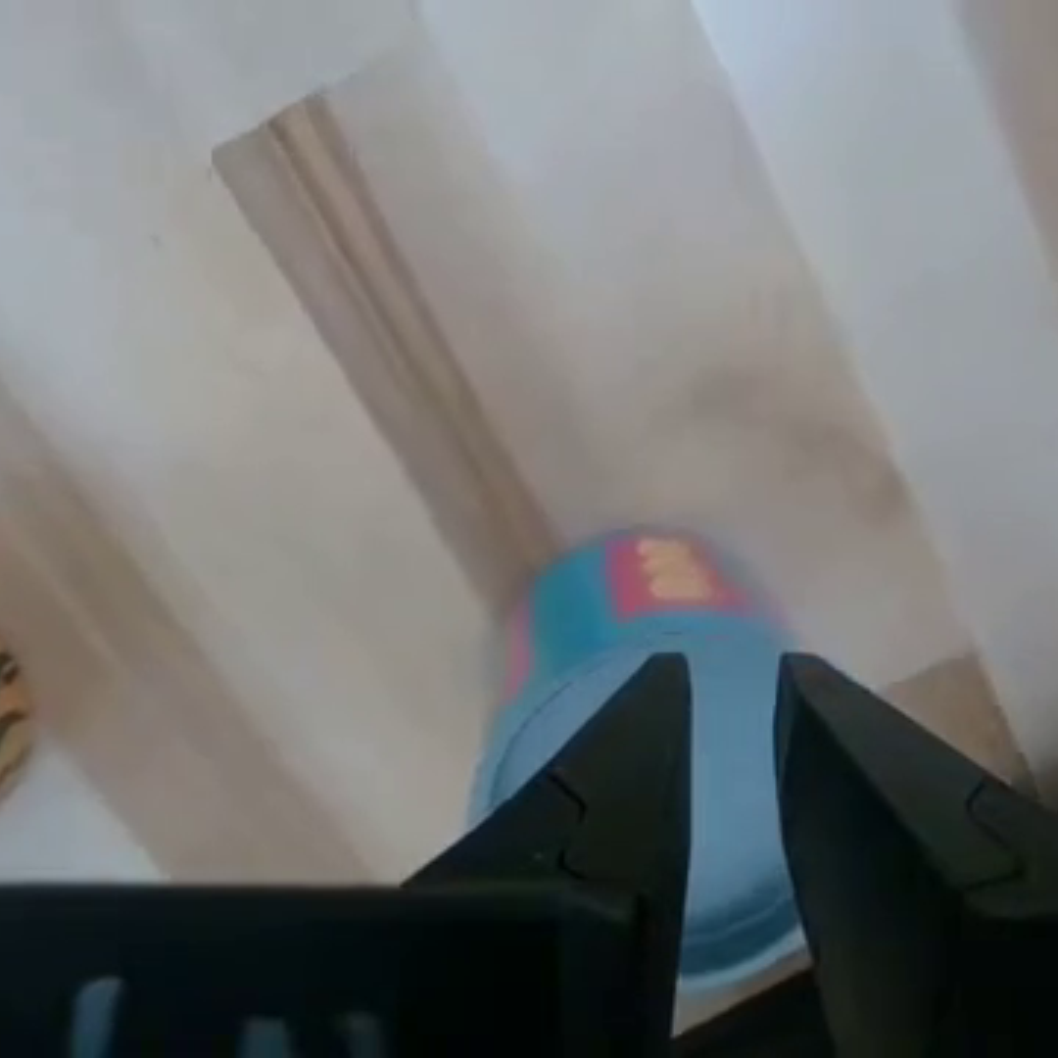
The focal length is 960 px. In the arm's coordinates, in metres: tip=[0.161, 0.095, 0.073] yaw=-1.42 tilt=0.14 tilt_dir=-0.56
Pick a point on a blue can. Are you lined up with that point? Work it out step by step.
Blue can: pixel (645, 592)
Where the gripper would land: (687, 579)
Error right in the image ≈ -0.007 m
Error up in the image ≈ -0.003 m
Image right, in the arm's axes = (cos(yaw), sin(yaw)) = (cos(-1.42), sin(-1.42)) = (0.150, -0.989)
Image up, in the arm's axes = (-sin(yaw), cos(yaw)) = (0.989, 0.150)
Move = error right · image right + error up · image up = -0.007 · (0.150, -0.989) + (-0.003) · (0.989, 0.150) = (-0.004, 0.006) m
Target = tip + move = (0.161, 0.095) + (-0.004, 0.006) = (0.157, 0.101) m
Distance to move = √((-0.004)² + 0.006²) = 0.007 m
Lined up (within 0.02 m)? 0.007 < 0.02, so yes
